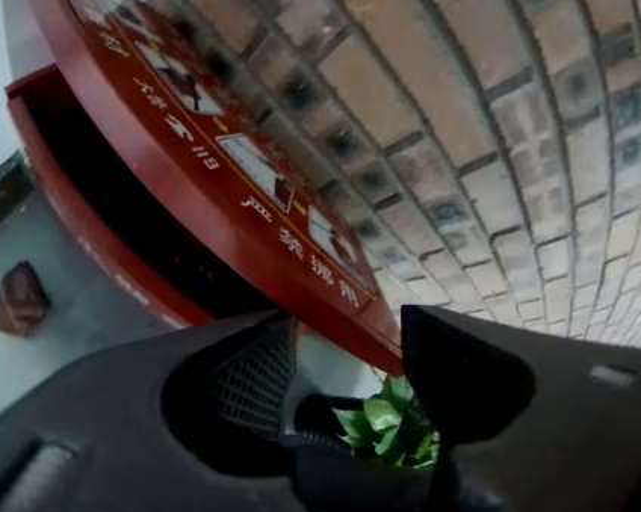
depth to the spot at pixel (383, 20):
11.8 cm.
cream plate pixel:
No cream plate in this image.
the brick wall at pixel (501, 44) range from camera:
9.5 cm.
